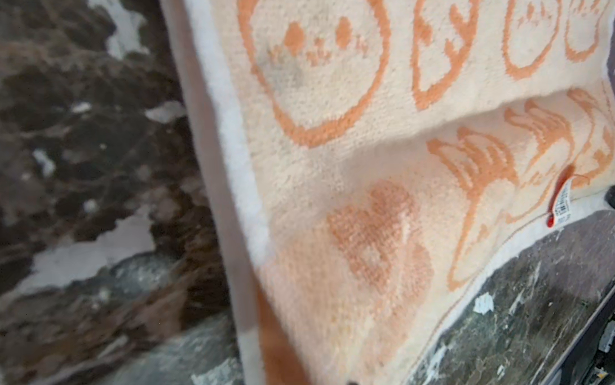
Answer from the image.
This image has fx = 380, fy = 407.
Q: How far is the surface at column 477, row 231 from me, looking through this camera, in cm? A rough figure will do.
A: roughly 14 centimeters
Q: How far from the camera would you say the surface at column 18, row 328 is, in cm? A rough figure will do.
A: roughly 8 centimeters
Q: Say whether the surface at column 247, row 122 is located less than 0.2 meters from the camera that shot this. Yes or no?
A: yes
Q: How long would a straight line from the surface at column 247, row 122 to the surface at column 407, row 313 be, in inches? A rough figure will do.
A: roughly 3 inches
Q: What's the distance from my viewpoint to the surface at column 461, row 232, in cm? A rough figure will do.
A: roughly 13 centimeters
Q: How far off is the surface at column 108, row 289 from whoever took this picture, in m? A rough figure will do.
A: roughly 0.09 meters
